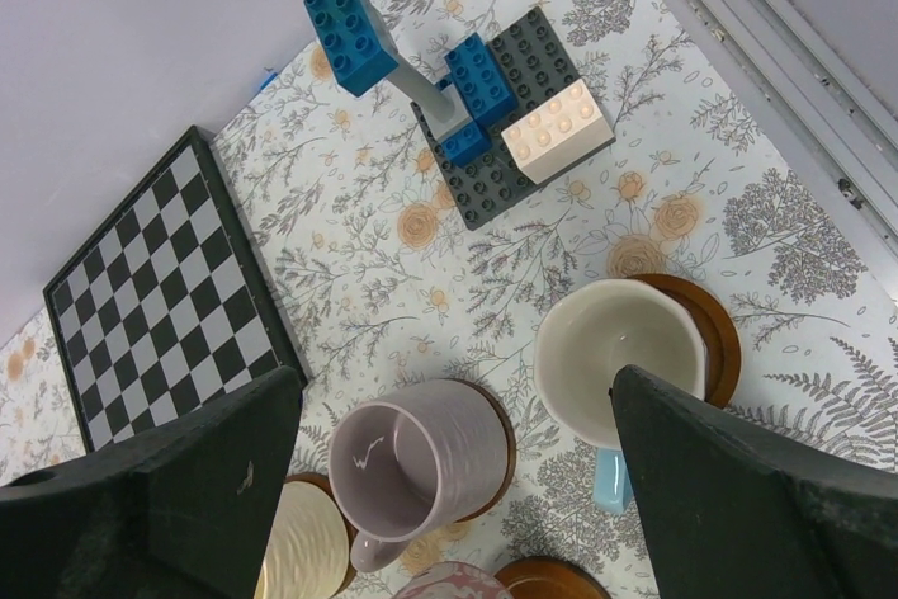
Operator: In pixel coordinates with the origin at the top-left and y increasing downward, which has the larger y value: the lilac mug or the light blue cup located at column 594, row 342?
Robot: the lilac mug
Operator: If the photo were rotated 90 degrees counterclockwise, would the light blue cup appear above or below the lilac mug?
Robot: above
Operator: If you cut out the light blue cup and the lilac mug and pasted them in a row reversing their left-to-right order, which would be leftmost, the lilac mug or the light blue cup?
Robot: the light blue cup
